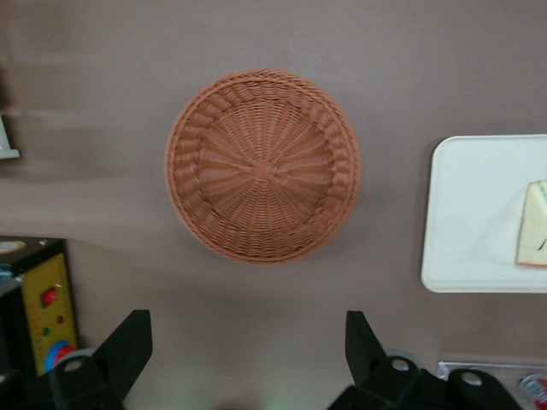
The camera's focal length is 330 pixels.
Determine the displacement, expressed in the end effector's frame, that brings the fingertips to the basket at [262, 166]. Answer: Left by 7 millimetres / up by 58 millimetres / forward by 385 millimetres
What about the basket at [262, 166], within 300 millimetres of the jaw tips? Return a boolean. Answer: False
